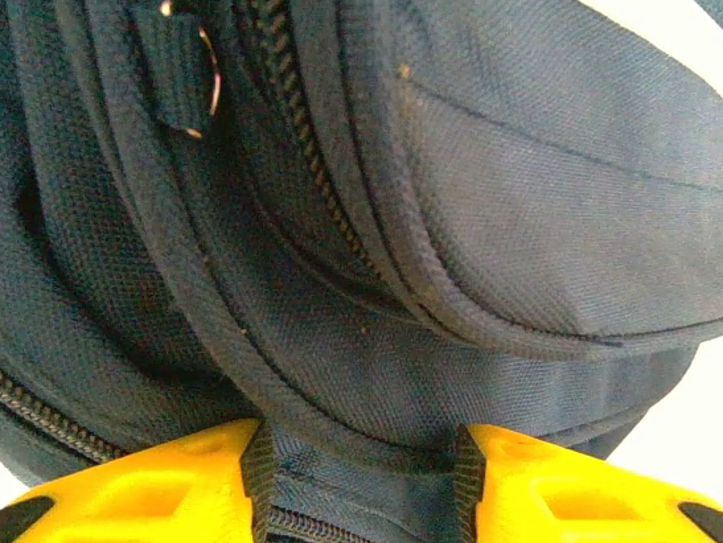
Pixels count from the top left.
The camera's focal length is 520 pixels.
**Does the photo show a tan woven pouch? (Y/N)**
N

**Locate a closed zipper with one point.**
[296, 108]

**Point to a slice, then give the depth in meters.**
Slice not visible

